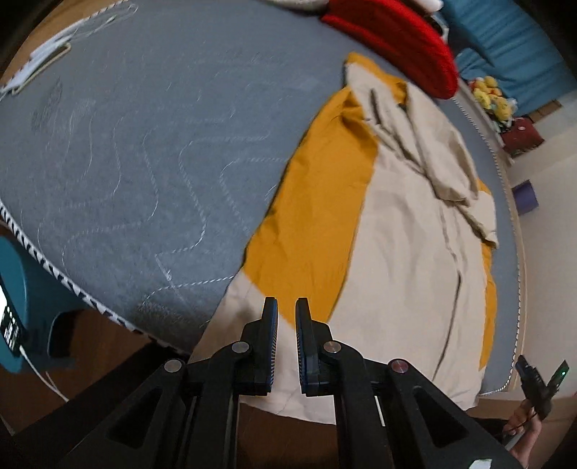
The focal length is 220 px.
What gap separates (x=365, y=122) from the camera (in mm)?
298

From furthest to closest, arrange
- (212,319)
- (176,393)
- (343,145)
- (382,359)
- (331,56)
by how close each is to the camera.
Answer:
(331,56) → (343,145) → (382,359) → (212,319) → (176,393)

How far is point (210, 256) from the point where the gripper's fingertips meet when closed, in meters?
0.092

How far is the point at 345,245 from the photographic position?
23.1cm

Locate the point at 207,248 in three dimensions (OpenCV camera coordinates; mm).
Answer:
(-70, 3, 189)

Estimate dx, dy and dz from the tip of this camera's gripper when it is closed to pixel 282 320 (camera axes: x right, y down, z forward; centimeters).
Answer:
(-0.4, 3.4, 6.4)

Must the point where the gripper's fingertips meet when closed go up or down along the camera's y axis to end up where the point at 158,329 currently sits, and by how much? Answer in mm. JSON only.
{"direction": "down", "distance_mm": 37}

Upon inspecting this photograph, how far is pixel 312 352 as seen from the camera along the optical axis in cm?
8.3

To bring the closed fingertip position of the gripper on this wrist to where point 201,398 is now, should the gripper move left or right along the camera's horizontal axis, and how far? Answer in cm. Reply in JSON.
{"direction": "left", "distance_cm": 2.5}

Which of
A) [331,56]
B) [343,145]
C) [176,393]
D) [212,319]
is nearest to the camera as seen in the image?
[176,393]

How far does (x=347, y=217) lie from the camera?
0.793 ft

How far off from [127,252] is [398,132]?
1.388ft

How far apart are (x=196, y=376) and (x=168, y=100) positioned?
0.958 feet

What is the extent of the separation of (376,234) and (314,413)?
222 mm

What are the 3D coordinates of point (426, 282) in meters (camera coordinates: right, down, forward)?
(0.200, 0.054, 0.271)

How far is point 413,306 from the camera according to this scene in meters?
0.256

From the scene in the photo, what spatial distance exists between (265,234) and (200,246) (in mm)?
61

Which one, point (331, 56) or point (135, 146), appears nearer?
point (135, 146)

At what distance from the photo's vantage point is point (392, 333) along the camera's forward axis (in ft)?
0.769

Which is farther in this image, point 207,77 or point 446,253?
point 446,253

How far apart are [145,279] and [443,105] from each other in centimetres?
123.1

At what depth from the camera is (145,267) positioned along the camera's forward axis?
163 mm

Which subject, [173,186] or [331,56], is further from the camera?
[331,56]

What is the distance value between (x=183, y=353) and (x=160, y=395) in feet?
0.416

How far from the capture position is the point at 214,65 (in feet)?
0.806

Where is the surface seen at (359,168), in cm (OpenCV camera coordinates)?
(9.8, -10.3, 27.8)

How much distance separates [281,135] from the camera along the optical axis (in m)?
0.253
